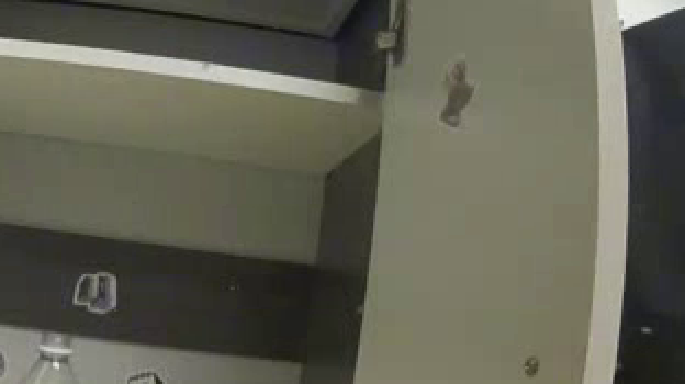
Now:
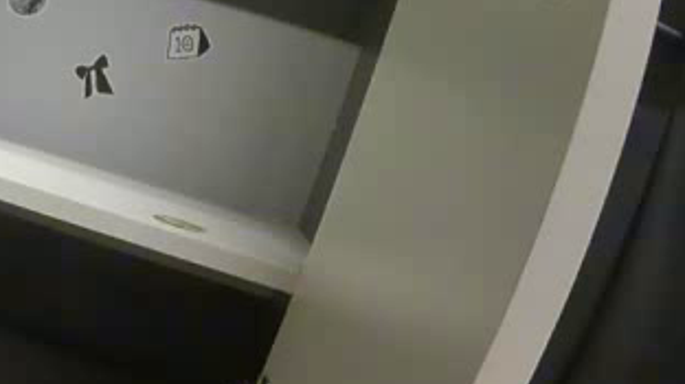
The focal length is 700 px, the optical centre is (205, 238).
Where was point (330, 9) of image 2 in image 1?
[270, 335]
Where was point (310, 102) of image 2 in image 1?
out of view
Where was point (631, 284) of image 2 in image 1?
out of view
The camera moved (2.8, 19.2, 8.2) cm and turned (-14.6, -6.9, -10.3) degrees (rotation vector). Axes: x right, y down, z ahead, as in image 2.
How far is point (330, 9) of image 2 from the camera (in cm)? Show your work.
Same point in image 1: (270, 335)
Lens distortion: too large to triangulate
Depth ≈ 61.5 cm
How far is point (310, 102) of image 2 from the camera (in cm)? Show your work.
Same point in image 1: out of view, so can't triangulate
Depth ≈ 63.0 cm
